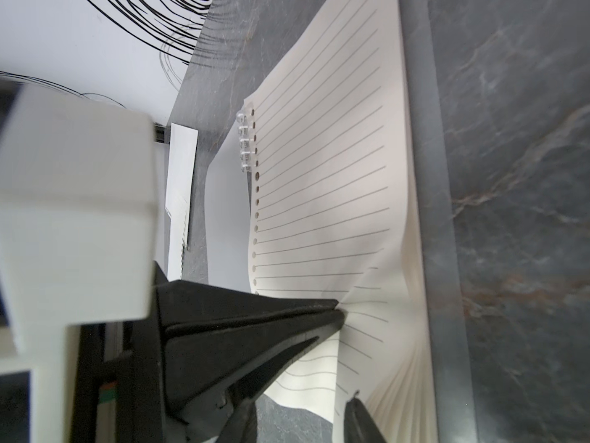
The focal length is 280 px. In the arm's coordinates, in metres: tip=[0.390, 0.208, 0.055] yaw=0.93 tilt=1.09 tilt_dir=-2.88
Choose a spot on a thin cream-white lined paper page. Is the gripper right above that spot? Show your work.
Thin cream-white lined paper page: pixel (326, 109)
Going straight down, the gripper lands at: (385, 388)
Gap right in the picture ≈ -0.030 m
Gap up in the picture ≈ 0.129 m
Picture right, in the arm's axes = (cos(yaw), sin(yaw)) = (cos(0.93), sin(0.93)) = (0.598, 0.802)
Picture up, in the arm's axes = (-sin(yaw), cos(yaw)) = (-0.802, 0.598)
Move = gap right × picture right + gap up × picture up = -0.030 × (0.598, 0.802) + 0.129 × (-0.802, 0.598) = (-0.121, 0.053) m
Target = tip + move = (0.390, 0.208) + (-0.121, 0.053) = (0.269, 0.261) m
Length of the move = √((-0.121)² + 0.053²) = 0.132 m
Lined up (within 0.02 m)? 0.132 ≥ 0.02, so no
